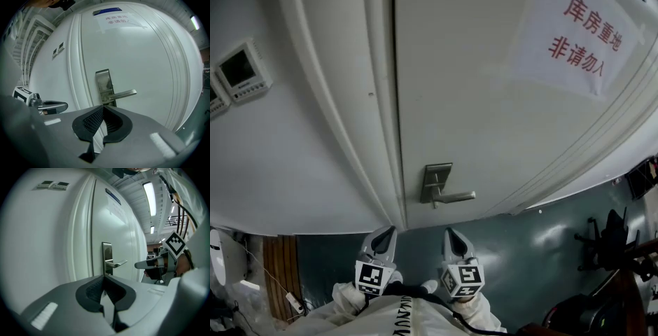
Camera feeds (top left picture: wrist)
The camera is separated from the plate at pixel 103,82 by 0.238 meters.
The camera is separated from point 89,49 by 0.250 meters.
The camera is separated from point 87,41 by 0.249 meters.
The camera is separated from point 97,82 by 0.246 meters.
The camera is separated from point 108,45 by 0.230 meters.
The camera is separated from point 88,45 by 0.250 meters.
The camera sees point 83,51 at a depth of 0.257 meters.
